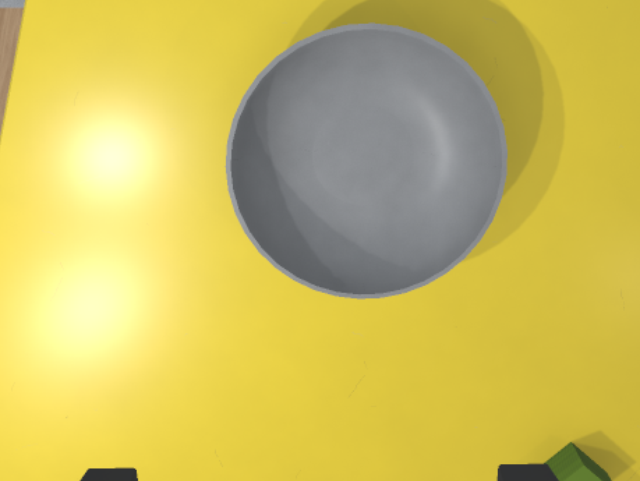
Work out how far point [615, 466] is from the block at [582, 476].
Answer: 47 mm.
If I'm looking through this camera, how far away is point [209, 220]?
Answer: 428 mm.
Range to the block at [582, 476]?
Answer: 458 mm.
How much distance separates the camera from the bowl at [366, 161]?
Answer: 408 mm.
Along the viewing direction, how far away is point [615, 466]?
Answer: 486 mm.
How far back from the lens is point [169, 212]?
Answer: 427 mm.
